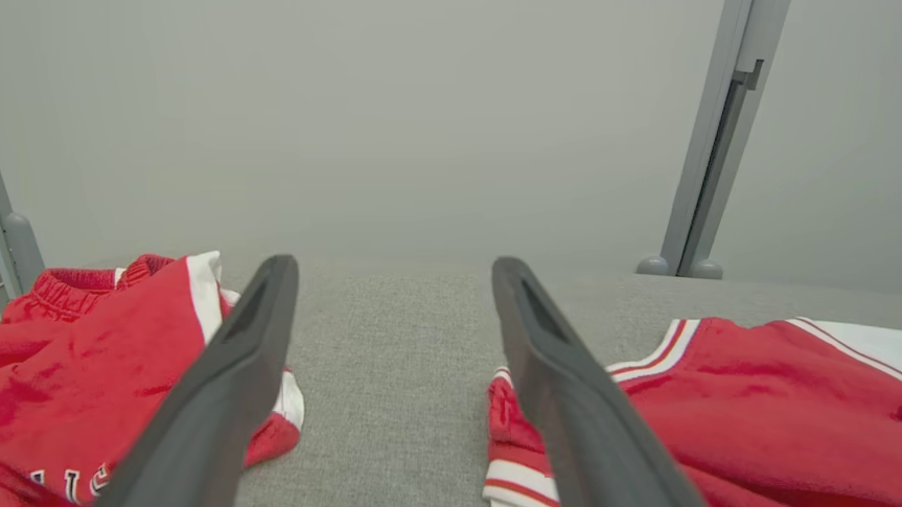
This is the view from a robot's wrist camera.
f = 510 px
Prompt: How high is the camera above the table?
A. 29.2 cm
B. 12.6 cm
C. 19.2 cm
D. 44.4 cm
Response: C. 19.2 cm

